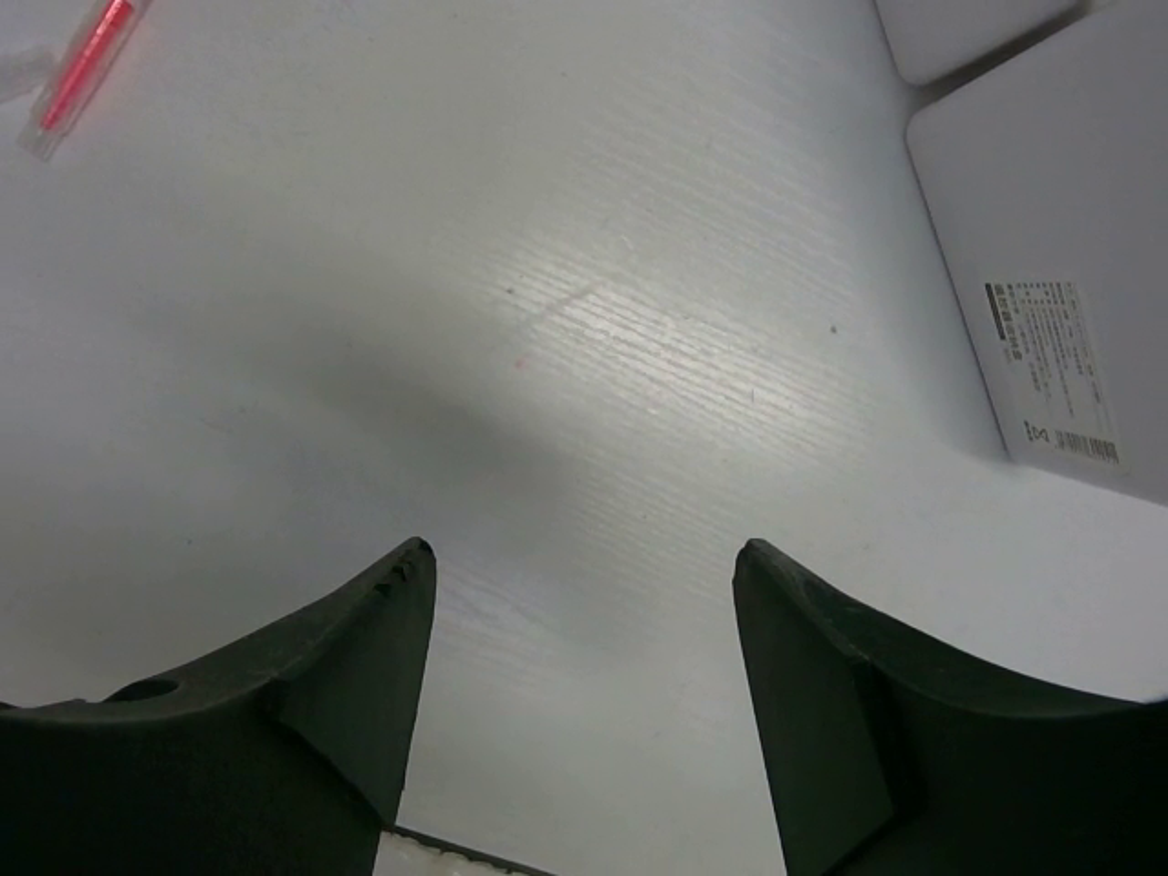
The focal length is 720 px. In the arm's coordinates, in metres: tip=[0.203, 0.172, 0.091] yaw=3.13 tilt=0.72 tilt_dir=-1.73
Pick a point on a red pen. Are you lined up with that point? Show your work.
Red pen: pixel (75, 77)
Where the gripper would land if it went straight down: (547, 470)
Error right in the image ≈ -0.141 m
Error up in the image ≈ 0.125 m
Image right, in the arm's axes = (cos(yaw), sin(yaw)) = (cos(3.13), sin(3.13)) = (-1.000, 0.012)
Image up, in the arm's axes = (-sin(yaw), cos(yaw)) = (-0.012, -1.000)
Move = error right * image right + error up * image up = -0.141 * (-1.000, 0.012) + 0.125 * (-0.012, -1.000) = (0.139, -0.127) m
Goal = tip + move = (0.203, 0.172) + (0.139, -0.127) = (0.342, 0.045) m
Distance to move = sqrt(0.139^2 + (-0.127)^2) = 0.188 m
Lined up (within 0.02 m)? 0.188 >= 0.02, so no
